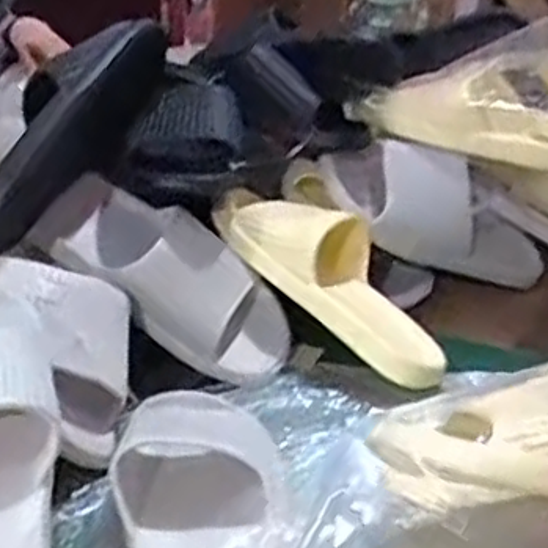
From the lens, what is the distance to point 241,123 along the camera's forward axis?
91.4 centimetres

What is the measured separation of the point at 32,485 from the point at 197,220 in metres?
0.316

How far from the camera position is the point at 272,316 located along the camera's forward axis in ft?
2.703

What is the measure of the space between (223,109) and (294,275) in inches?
7.83

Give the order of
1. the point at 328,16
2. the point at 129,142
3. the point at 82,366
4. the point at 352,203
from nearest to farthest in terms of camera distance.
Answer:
the point at 82,366 → the point at 129,142 → the point at 352,203 → the point at 328,16

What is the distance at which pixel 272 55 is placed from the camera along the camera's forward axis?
2.884 feet

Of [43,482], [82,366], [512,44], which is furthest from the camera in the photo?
[512,44]

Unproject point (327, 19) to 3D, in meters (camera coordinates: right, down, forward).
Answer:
(0.081, -0.380, 1.465)

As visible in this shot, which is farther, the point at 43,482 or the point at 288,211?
the point at 288,211

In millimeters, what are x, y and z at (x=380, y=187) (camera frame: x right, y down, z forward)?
(98, -78, 875)

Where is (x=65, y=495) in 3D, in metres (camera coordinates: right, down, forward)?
(-0.146, 0.154, 0.641)

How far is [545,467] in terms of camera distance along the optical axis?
0.460 meters

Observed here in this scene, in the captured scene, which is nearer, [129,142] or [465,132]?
[129,142]

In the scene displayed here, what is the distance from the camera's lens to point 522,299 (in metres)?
0.950

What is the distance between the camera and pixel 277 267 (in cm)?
80.2

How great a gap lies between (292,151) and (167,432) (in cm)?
36.5

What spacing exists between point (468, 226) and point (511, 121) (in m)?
0.107

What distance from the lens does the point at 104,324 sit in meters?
0.716

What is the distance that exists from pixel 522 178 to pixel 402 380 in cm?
25.7

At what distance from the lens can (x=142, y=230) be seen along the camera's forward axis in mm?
804

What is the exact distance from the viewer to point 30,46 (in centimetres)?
152.9

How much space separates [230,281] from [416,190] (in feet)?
0.735

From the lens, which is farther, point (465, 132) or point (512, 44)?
point (512, 44)
